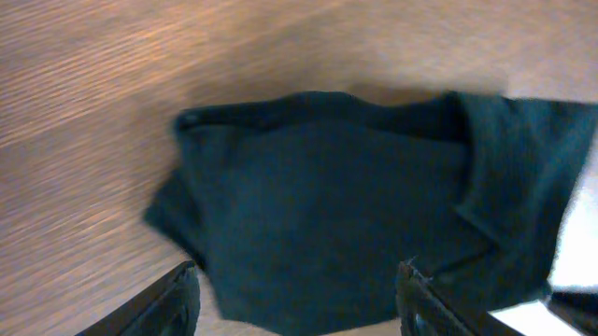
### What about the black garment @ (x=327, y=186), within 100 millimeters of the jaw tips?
yes

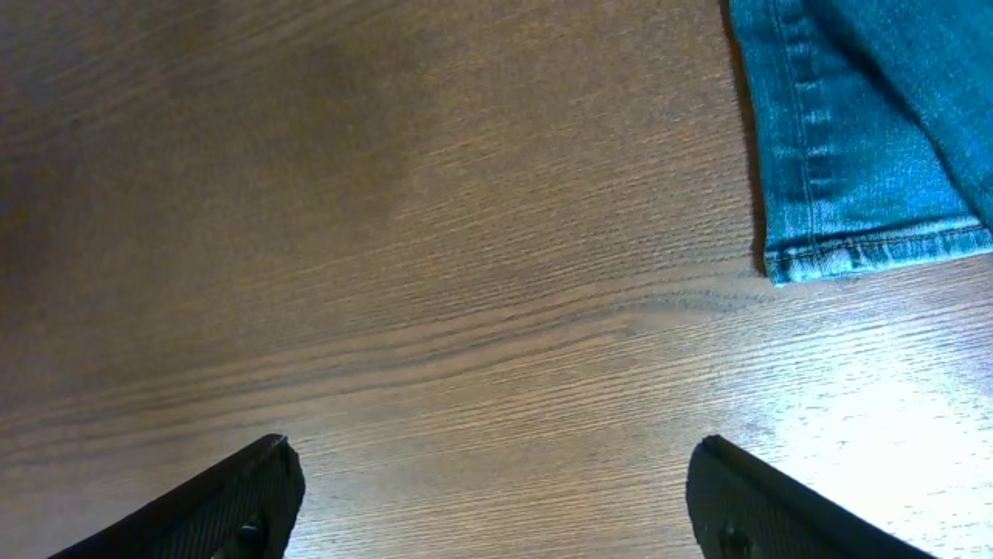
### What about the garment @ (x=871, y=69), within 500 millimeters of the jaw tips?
yes

